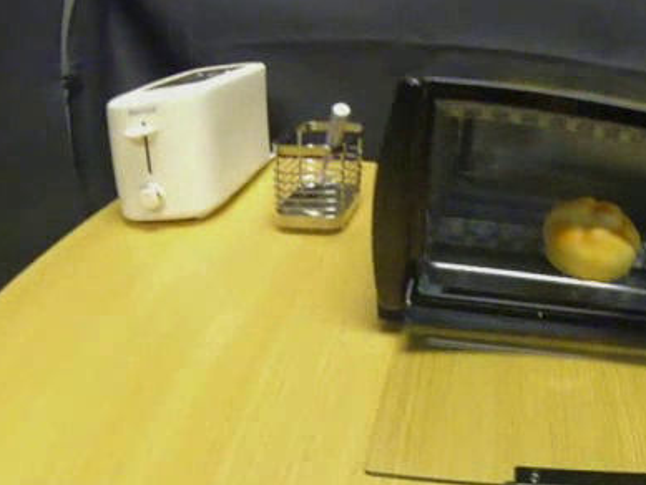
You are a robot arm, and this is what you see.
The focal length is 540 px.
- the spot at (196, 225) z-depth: 57.2 cm
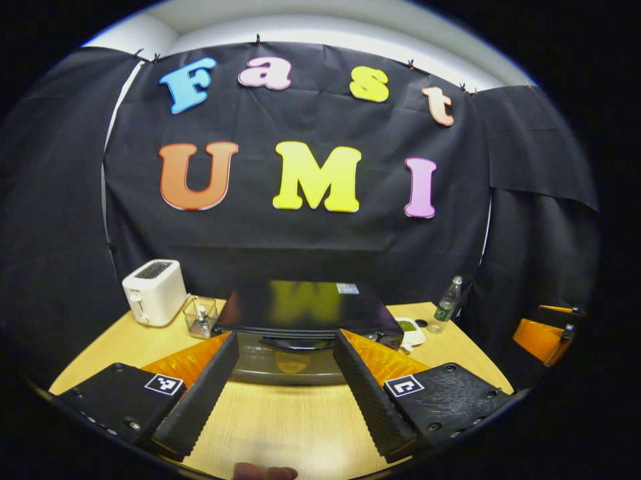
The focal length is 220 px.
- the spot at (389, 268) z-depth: 81.9 cm
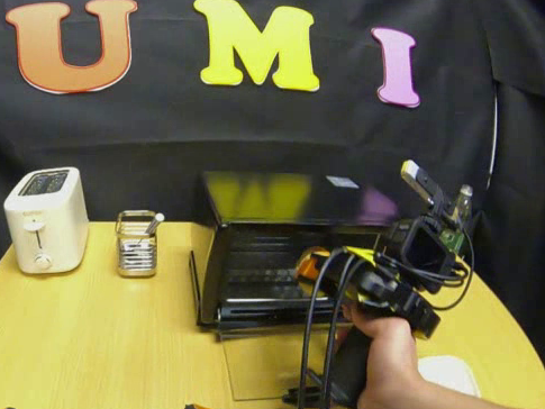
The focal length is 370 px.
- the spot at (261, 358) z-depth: 44.7 cm
